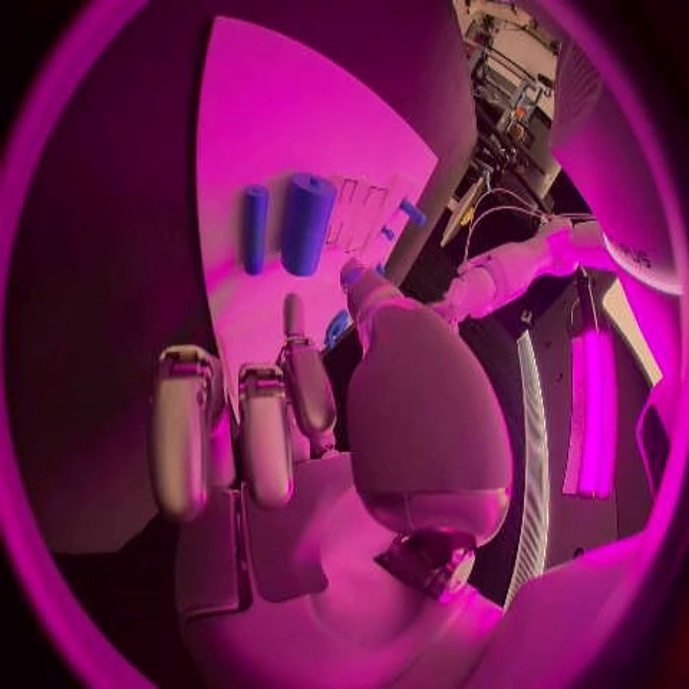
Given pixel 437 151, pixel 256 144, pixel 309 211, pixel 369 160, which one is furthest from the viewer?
pixel 437 151

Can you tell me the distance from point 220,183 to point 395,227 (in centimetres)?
31.1

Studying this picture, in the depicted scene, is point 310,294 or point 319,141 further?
point 310,294

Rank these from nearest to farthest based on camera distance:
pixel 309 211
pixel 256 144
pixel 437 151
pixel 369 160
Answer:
pixel 256 144 < pixel 309 211 < pixel 369 160 < pixel 437 151

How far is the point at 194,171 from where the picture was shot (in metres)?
0.068

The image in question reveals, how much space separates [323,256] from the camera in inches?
8.40

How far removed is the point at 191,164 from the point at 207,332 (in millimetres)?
110

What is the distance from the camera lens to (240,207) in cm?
10.3

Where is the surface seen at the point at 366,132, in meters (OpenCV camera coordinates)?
(0.025, -0.152, 0.133)

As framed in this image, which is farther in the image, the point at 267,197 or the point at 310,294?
the point at 310,294

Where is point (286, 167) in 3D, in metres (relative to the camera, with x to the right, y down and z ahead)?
(-0.036, -0.097, 0.108)

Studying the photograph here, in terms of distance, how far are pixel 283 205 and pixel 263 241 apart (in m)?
0.032

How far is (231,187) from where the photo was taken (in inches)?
3.53

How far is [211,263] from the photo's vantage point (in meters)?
0.111

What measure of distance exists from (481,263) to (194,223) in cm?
51.4

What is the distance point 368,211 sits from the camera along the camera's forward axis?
7.50 inches

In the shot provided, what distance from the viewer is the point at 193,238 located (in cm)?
9.1

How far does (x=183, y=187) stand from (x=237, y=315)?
105mm

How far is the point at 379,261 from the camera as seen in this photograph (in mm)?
370

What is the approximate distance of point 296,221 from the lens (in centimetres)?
12.1

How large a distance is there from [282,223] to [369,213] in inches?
4.09

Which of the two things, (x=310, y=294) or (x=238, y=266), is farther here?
(x=310, y=294)

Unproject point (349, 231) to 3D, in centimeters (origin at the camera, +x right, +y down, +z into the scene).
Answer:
(1.1, -9.8, 19.6)
